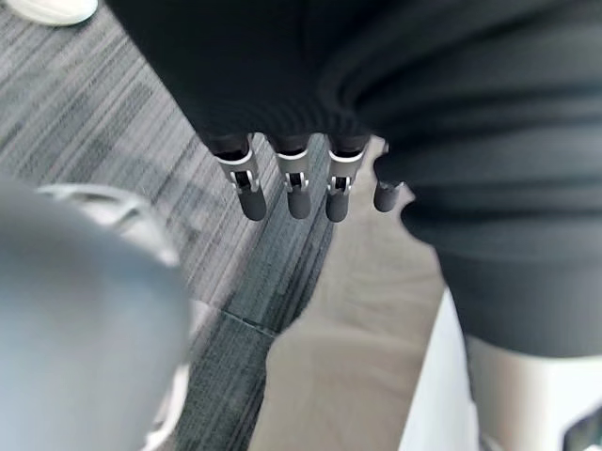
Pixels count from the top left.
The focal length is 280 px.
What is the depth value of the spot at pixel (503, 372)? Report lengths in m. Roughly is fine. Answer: 0.07m
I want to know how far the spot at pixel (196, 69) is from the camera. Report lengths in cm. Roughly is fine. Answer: 7cm
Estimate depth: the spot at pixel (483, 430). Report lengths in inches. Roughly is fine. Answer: 4in
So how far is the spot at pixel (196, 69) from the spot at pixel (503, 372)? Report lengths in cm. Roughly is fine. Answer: 11cm
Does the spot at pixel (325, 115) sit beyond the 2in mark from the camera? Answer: yes
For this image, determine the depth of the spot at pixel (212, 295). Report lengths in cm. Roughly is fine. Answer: 50cm
